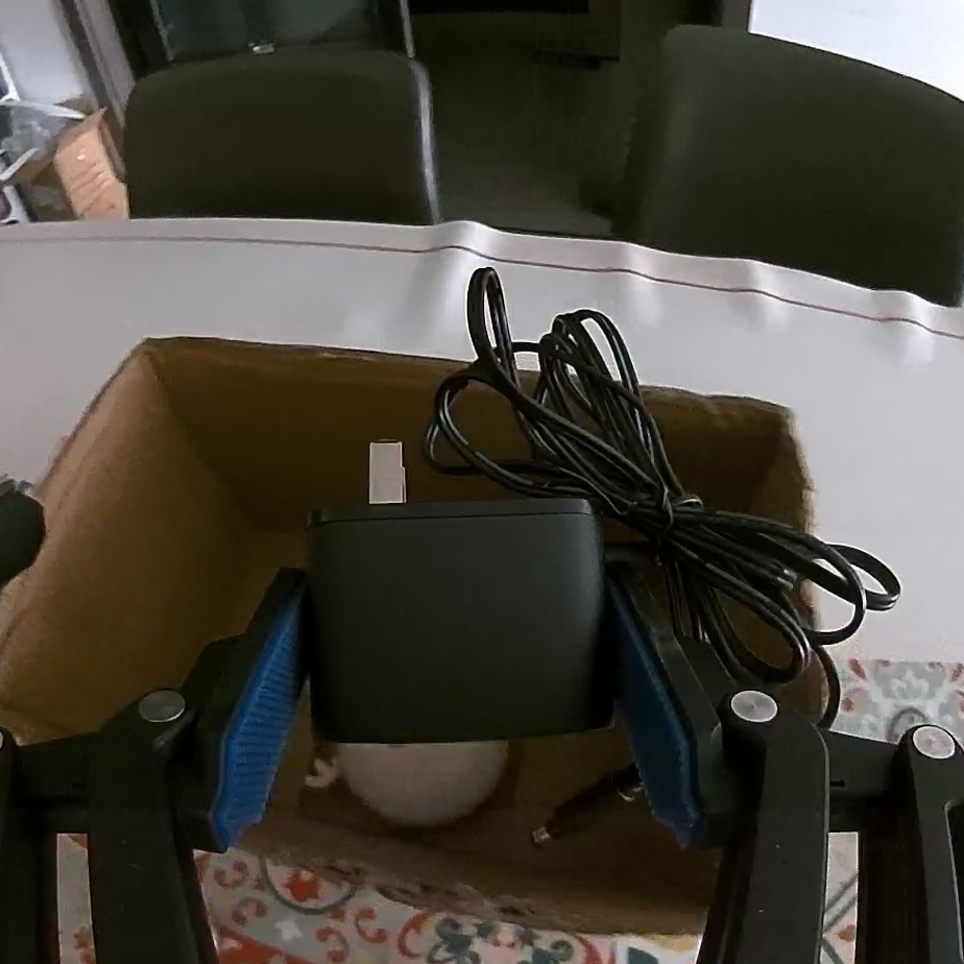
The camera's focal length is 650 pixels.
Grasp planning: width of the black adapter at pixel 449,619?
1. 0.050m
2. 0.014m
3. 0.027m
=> 1
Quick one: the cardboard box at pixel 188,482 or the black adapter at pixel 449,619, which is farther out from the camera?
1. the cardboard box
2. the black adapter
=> 1
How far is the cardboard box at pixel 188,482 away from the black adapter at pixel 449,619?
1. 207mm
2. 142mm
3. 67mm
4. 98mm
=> 1
